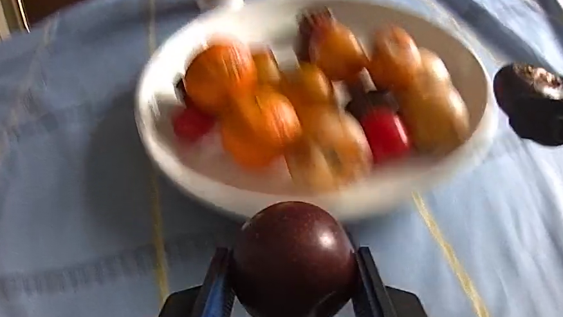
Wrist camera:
[request] If the white bowl at (480, 123) were dragged vertically to the bottom of the photo, would the bottom-left quarter contain it?
[reply] no
[request] After a quarter turn to the right, which edge would the white bowl at (480, 123) be closer to, the bottom or top?
[reply] bottom
